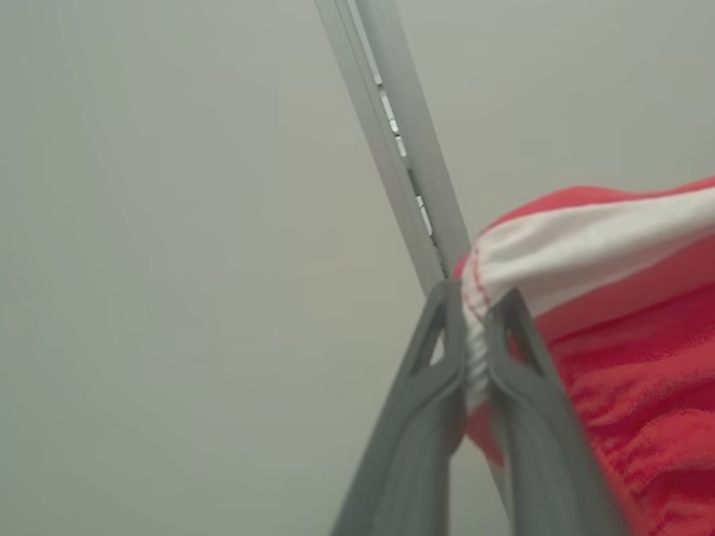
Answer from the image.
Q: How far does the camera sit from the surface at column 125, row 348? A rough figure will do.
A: 19 in
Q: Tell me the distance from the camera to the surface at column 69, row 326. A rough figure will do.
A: 19 in
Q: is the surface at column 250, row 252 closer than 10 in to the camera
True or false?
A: False
